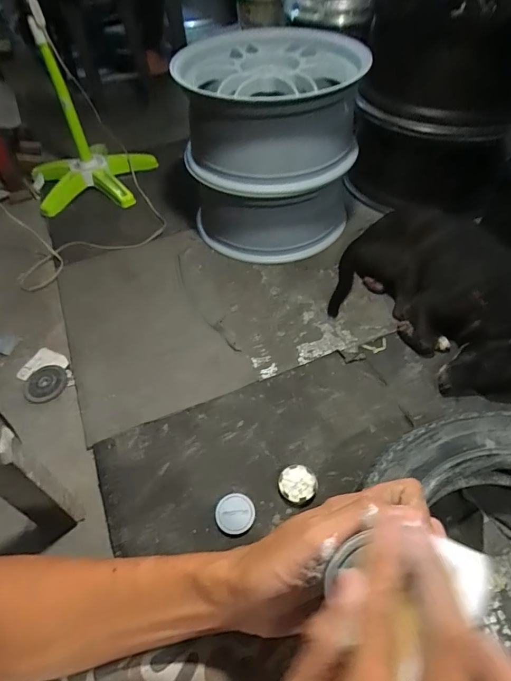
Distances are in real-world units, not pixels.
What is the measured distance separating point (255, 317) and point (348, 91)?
53.5cm

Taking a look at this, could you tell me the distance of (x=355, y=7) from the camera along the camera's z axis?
1185 millimetres

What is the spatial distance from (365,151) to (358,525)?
1207 mm

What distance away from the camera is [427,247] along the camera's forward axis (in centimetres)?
96.3

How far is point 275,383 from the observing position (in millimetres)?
904

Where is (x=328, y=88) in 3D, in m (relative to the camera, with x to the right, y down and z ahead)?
(0.147, -0.511, 0.831)

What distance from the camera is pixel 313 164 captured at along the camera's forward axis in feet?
3.384

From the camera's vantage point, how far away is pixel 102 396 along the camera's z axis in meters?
0.909

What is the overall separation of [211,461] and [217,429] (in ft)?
0.215

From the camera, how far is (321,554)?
0.224m

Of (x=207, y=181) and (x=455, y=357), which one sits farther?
(x=207, y=181)

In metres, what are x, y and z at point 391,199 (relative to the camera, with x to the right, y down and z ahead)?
(0.445, -0.460, 1.335)

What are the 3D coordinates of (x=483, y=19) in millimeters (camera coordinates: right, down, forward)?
(511, -718, 917)

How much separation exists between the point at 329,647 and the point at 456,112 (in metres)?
1.209

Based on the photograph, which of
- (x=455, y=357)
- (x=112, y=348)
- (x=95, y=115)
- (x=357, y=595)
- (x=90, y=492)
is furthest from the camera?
(x=95, y=115)

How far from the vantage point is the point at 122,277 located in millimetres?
1244

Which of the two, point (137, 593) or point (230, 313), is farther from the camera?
point (230, 313)

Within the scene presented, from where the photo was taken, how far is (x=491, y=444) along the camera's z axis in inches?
25.17

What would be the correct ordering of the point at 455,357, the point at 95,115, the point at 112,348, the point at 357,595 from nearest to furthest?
1. the point at 357,595
2. the point at 455,357
3. the point at 112,348
4. the point at 95,115

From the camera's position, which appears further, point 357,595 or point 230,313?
point 230,313

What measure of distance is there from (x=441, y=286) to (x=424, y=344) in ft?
0.446

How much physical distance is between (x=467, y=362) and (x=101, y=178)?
1.334m

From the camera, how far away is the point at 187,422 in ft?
2.792
